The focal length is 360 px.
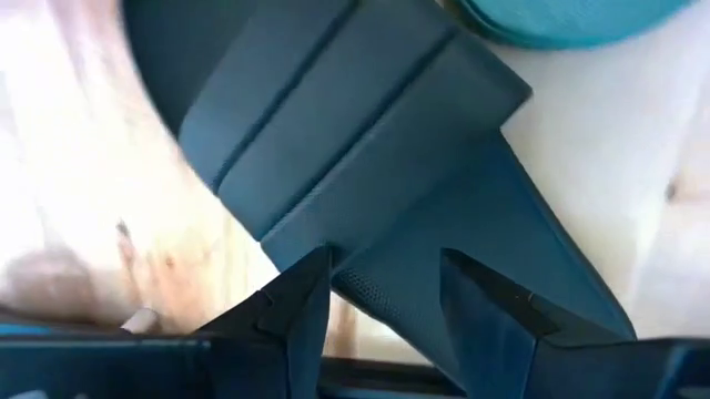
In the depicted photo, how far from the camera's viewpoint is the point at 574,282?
0.529 feet

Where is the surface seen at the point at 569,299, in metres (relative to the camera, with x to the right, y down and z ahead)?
(0.097, 0.044, 0.163)

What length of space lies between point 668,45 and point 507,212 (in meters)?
0.086

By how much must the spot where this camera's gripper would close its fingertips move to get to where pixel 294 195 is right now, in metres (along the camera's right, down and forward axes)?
(-0.032, -0.022, 0.017)

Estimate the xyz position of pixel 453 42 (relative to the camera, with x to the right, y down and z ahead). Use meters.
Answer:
(0.028, -0.046, 0.103)

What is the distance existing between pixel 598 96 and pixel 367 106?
101mm

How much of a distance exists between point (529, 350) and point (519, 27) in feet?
0.349

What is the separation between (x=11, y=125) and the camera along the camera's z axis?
172 mm

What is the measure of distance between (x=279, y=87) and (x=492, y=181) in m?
0.092

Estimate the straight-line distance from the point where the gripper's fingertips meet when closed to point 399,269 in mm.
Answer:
51

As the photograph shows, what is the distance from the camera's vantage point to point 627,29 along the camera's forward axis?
11.4 cm

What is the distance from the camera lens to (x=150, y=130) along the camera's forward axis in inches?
6.55

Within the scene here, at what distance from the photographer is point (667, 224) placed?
16.3 cm

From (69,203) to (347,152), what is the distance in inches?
6.38

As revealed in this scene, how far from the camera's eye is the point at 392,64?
0.354 ft

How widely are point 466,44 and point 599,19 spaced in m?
0.049

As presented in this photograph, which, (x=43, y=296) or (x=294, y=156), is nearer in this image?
(x=294, y=156)

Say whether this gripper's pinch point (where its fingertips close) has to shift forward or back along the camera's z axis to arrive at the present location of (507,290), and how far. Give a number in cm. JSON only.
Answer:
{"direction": "back", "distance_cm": 3.3}

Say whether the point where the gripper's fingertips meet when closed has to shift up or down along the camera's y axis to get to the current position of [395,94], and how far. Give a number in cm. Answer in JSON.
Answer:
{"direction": "up", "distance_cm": 5.2}

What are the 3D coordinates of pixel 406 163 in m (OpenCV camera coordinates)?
(0.016, -0.013, 0.116)

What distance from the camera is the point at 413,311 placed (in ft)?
0.544

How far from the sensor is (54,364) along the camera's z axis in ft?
0.111

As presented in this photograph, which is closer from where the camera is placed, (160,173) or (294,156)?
(294,156)

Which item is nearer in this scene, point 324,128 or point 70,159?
point 324,128

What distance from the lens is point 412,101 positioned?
110mm
